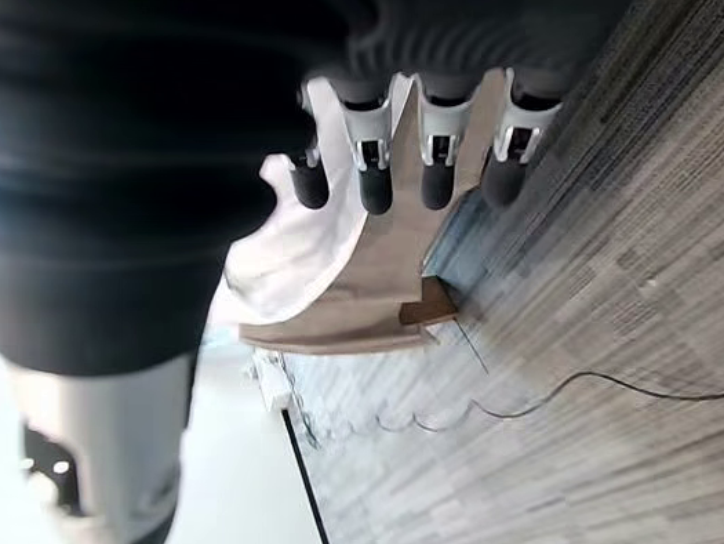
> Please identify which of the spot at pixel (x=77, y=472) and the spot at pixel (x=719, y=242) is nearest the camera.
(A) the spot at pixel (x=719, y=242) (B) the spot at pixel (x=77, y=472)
(B) the spot at pixel (x=77, y=472)
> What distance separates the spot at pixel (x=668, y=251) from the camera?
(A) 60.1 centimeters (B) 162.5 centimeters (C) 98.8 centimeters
(A) 60.1 centimeters
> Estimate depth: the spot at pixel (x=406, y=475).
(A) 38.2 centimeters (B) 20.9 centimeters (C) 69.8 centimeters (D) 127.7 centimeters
(D) 127.7 centimeters
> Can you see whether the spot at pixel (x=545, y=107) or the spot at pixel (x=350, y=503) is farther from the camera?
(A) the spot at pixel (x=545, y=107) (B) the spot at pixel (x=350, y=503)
(B) the spot at pixel (x=350, y=503)
